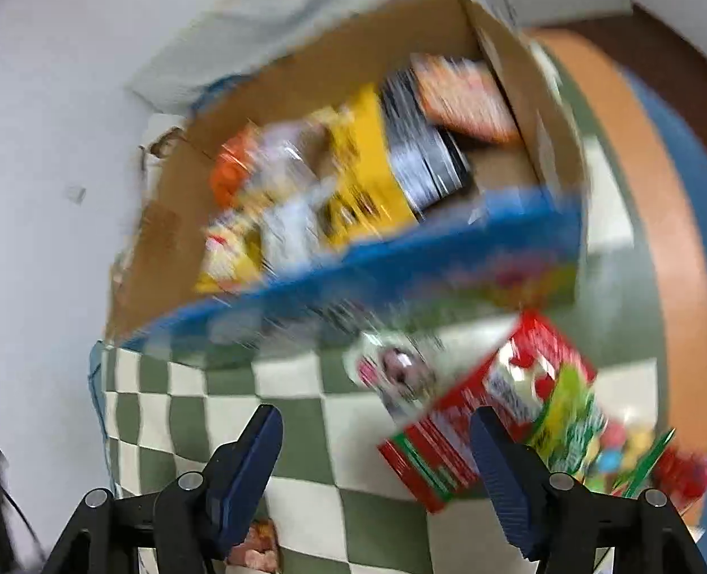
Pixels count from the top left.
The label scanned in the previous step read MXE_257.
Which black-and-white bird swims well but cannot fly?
A penguin swims well but cannot fly.

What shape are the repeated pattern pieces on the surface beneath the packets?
The repeated pattern pieces are squares.

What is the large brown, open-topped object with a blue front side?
A cardboard box

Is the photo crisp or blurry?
Blurry

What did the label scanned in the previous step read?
MXE_257

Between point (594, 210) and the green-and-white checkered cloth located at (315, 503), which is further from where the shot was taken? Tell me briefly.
The green-and-white checkered cloth located at (315, 503) is more distant.

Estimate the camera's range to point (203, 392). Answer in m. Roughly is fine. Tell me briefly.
Estimated at 0.33 metres.

